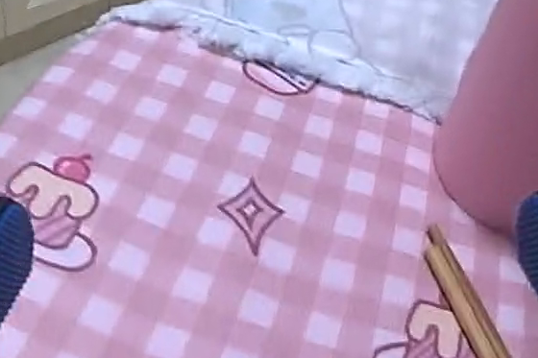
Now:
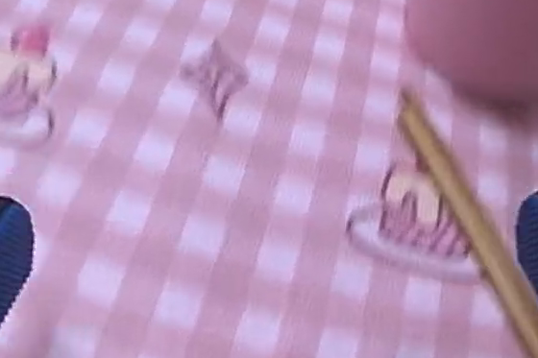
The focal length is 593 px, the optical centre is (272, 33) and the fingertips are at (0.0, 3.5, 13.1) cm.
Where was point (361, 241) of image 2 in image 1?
out of view
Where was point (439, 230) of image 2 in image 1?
out of view
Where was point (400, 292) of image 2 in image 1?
out of view
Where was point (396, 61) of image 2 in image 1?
[423, 197]
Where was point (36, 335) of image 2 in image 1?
out of view
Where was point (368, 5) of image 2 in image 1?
[398, 139]
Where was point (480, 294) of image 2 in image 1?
out of view
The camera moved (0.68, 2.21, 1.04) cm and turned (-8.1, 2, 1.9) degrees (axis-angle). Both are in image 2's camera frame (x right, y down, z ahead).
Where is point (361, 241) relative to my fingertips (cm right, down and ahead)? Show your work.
In image 1: out of view, so can't triangulate
Depth ~ 18.4 cm
Right of the camera ~ 2.9 cm
Down from the camera ~ 6.8 cm
Offset = (right, down, depth) - fingertips = (2.9, 6.8, 18.4) - (0.0, 3.5, 13.1) = (2.9, 3.3, 5.3) cm
Is that point where the fingertips would close? no
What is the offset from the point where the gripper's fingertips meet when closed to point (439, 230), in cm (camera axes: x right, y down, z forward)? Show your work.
In image 1: out of view, so can't triangulate
Depth ~ 19.1 cm
Right of the camera ~ 5.8 cm
Down from the camera ~ 6.8 cm
Offset = (right, down, depth) - fingertips = (5.8, 6.8, 19.1) - (0.0, 3.5, 13.1) = (5.8, 3.3, 6.0) cm
Is that point where the fingertips would close? no
